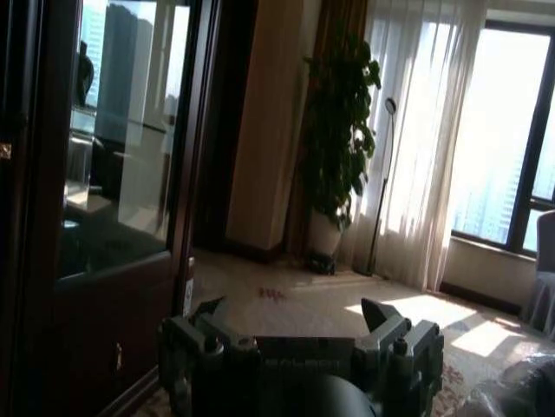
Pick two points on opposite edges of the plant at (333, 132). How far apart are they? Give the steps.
Actual span ≈ 64.3 cm
Endpoints: (305, 131), (374, 134)
Span in pixels = sqrt((374 - 305)^2 + (134 - 131)^2) = 69 px
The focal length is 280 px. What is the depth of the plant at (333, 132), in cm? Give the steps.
Depth = focal length * actual span / span in pixels = 280 * 64.3 / 69 = 260.9 cm
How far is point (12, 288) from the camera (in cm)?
46.2
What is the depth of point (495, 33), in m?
3.011
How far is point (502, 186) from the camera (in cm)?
303.5
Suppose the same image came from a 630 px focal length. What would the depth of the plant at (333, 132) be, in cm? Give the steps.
Depth = focal length * actual span / span in pixels = 630 * 64.3 / 69 = 587.1 cm
